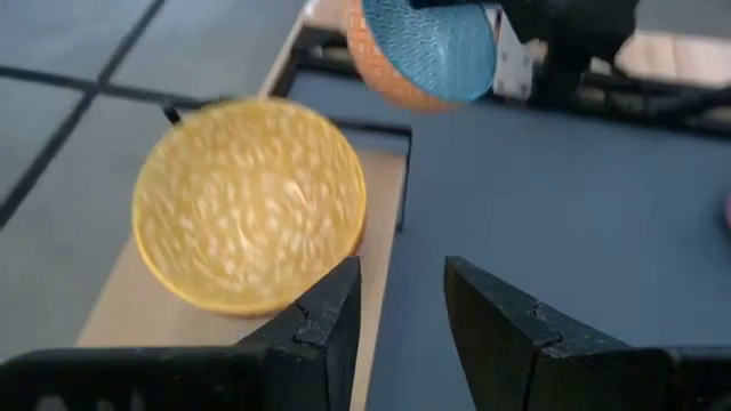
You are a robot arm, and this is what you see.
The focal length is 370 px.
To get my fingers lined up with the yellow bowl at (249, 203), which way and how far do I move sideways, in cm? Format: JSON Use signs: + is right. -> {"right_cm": -8.3}
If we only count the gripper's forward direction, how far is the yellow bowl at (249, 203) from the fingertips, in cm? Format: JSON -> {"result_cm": 11.6}
